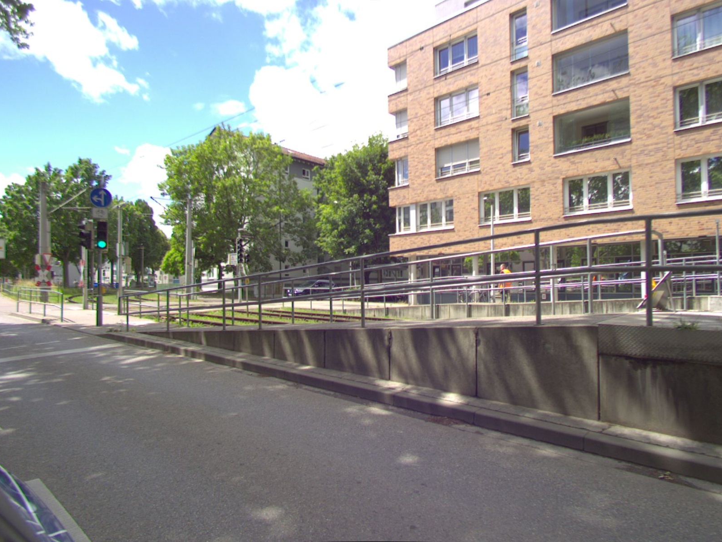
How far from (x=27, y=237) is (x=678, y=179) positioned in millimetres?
55615

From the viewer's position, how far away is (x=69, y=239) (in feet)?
167

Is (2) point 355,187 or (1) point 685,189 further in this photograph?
(2) point 355,187

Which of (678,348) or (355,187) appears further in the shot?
(355,187)

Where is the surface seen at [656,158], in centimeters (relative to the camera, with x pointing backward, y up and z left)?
(-1722, 428, -1162)

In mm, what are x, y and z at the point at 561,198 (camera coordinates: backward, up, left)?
(-19795, 3162, -8982)

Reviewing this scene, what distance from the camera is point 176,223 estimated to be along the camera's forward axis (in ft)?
120

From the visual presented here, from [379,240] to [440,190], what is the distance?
6283 millimetres

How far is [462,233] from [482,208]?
1.59 m

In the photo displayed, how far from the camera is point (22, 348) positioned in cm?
1030

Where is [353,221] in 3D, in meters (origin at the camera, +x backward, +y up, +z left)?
(-29.60, 3.13, 0.49)

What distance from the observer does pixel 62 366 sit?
7.90 m

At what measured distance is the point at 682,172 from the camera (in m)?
17.0

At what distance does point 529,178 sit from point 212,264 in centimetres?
3269

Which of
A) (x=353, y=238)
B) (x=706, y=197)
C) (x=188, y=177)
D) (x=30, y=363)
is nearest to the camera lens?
(x=30, y=363)

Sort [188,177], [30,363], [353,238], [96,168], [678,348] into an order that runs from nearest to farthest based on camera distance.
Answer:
1. [678,348]
2. [30,363]
3. [353,238]
4. [188,177]
5. [96,168]

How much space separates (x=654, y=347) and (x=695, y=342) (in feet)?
0.87

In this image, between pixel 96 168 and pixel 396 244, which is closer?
pixel 396 244

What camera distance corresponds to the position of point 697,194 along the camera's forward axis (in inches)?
651

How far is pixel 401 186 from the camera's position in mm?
26586

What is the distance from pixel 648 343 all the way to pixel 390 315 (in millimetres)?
14006

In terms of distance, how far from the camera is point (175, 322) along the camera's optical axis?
16.6 metres

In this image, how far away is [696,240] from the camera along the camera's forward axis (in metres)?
17.1
